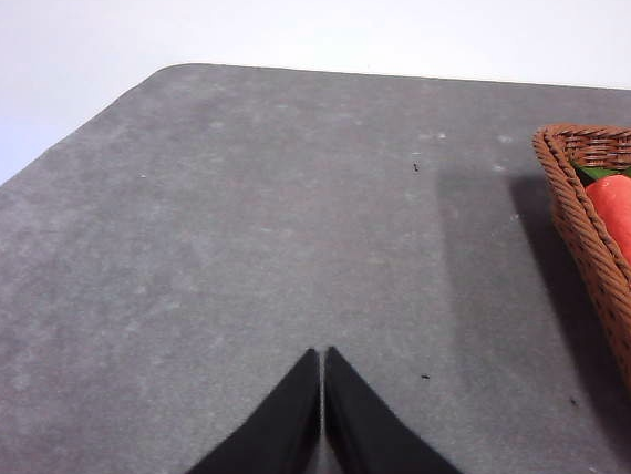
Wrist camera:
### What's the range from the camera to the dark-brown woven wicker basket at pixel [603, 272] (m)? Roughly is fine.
0.25

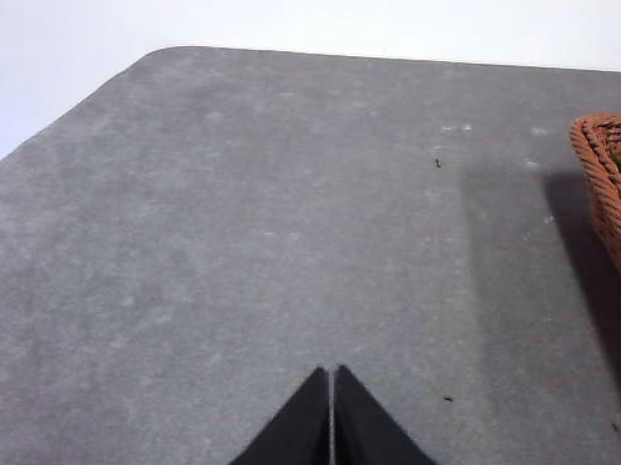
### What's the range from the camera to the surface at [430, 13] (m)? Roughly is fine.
0.69

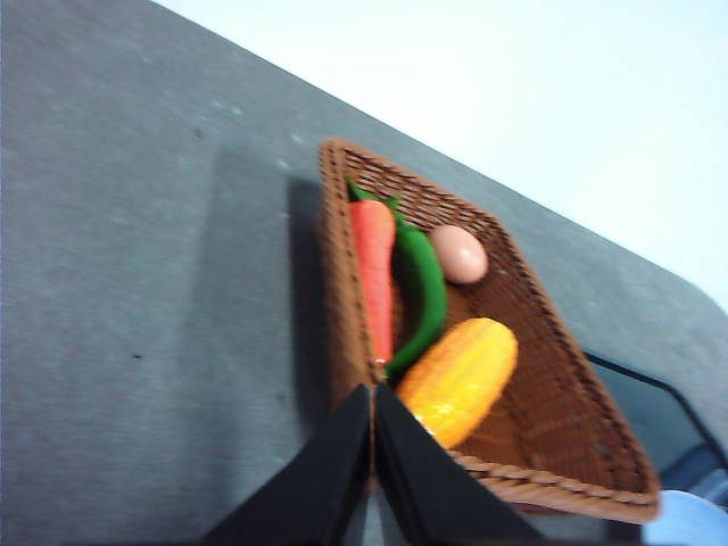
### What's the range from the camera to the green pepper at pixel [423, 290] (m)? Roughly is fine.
0.37

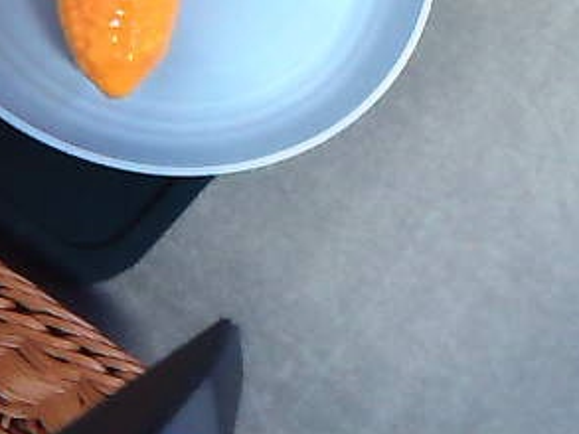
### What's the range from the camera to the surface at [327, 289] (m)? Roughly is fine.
0.37

